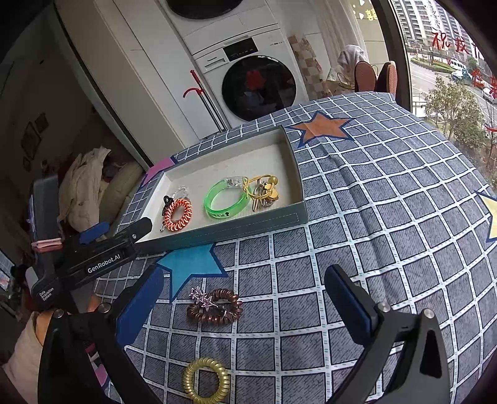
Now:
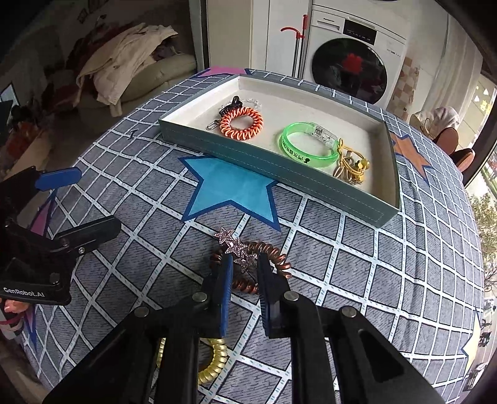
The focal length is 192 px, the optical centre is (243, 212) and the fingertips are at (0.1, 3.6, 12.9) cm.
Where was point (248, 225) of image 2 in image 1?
[207, 284]
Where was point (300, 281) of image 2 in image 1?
[254, 302]
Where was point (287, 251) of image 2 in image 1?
[237, 288]
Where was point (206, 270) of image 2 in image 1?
[194, 325]
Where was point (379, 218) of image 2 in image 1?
[298, 217]
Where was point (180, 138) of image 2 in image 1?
[148, 249]
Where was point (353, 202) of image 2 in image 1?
[272, 221]
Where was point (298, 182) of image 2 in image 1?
[228, 235]
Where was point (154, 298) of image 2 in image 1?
[174, 357]
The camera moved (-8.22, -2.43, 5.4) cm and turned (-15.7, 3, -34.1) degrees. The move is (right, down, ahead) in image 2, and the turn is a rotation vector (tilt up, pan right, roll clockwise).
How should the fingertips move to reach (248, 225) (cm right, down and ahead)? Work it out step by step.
Match in image 1: (207, 284)
Lens distortion: too large to triangulate
Estimated depth ≈ 16.8 cm
Right of the camera = (x − centre x) × depth ÷ focal length = (248 − 243) × 16.8 ÷ 192 = 0.4 cm
Down from the camera = (y − centre y) × depth ÷ focal length = (225 − 212) × 16.8 ÷ 192 = 1.1 cm
Offset = (right, down, depth) − fingertips = (0.4, 1.1, 16.8) − (0.1, 3.6, 12.9) = (0.3, -2.5, 3.9) cm
Would the fingertips close on that exact spot? no
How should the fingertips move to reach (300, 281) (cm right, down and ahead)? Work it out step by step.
Match in image 1: (254, 302)
Lens distortion: too large to triangulate
Estimated depth ≈ 14.1 cm
Right of the camera ≈ 4.6 cm
Down from the camera ≈ 5.5 cm
Offset = (right, down, depth) − fingertips = (4.6, 5.5, 14.1) − (0.1, 3.6, 12.9) = (4.5, 1.9, 1.2) cm
Would the fingertips close on that exact spot? no
